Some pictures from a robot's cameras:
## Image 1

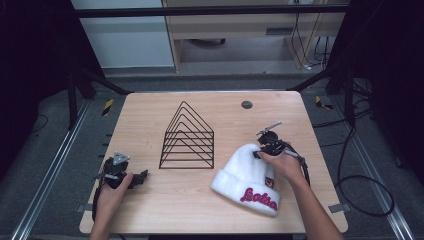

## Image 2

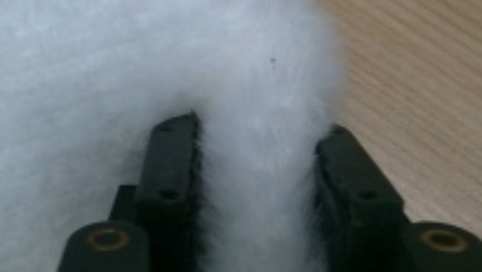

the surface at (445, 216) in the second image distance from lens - 11cm
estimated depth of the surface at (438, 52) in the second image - 12cm
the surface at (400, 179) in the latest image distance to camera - 12cm
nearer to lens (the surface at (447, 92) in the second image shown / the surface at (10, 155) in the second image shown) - the surface at (10, 155) in the second image shown
